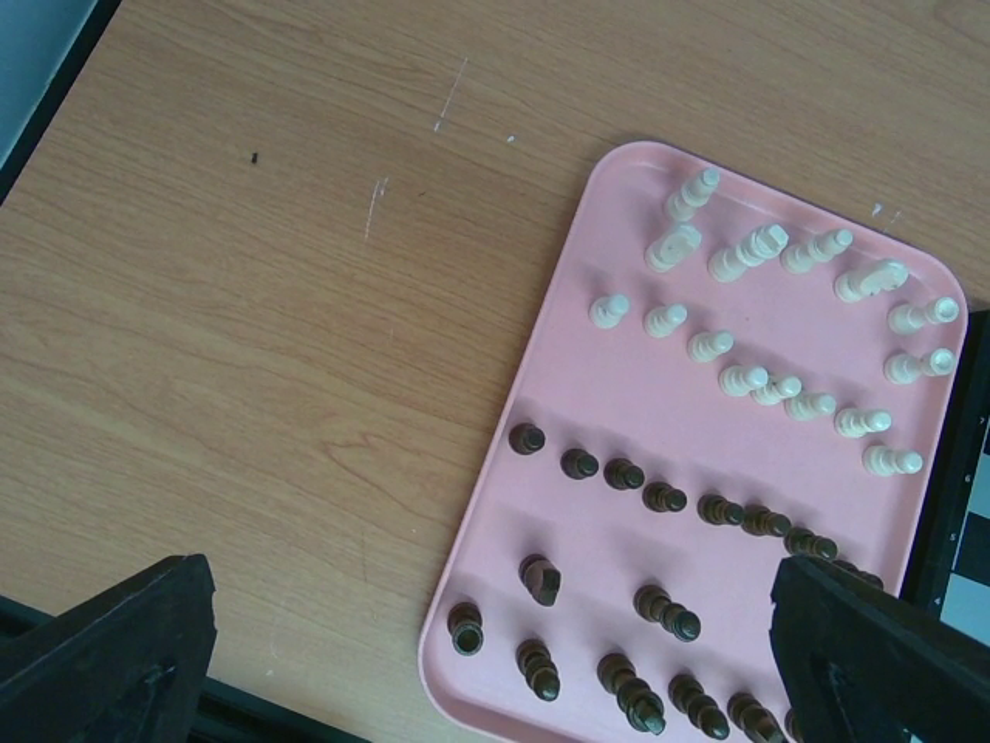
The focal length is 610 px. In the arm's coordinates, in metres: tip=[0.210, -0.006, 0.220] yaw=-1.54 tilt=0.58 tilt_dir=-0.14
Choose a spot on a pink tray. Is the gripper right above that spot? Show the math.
Pink tray: pixel (621, 393)
Going straight down, the gripper lands at: (447, 501)
Gap right in the image ≈ 0.089 m
Gap up in the image ≈ 0.053 m
Image right, in the arm's axes = (cos(yaw), sin(yaw)) = (cos(-1.54), sin(-1.54)) = (0.031, -1.000)
Image up, in the arm's axes = (-sin(yaw), cos(yaw)) = (1.000, 0.031)
Move = gap right × image right + gap up × image up = 0.089 × (0.031, -1.000) + 0.053 × (1.000, 0.031) = (0.056, -0.087) m
New position = tip + move = (0.210, -0.006) + (0.056, -0.087) = (0.266, -0.093) m
Distance to move = √(0.056² + (-0.087)²) = 0.103 m
Lined up (within 0.02 m)? 0.103 ≥ 0.02, so no
